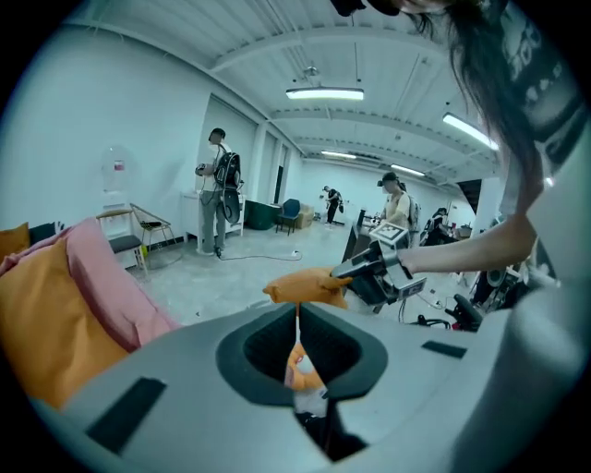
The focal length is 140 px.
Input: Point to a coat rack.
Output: I can't answer that: there isn't a coat rack in the photo.
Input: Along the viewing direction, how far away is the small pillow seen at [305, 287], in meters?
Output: The depth is 0.29m.
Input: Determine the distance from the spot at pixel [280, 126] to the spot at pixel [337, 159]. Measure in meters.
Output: About 2.26m apart.
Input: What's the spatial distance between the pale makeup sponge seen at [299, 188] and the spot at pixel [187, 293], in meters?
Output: I can't see the pale makeup sponge here.
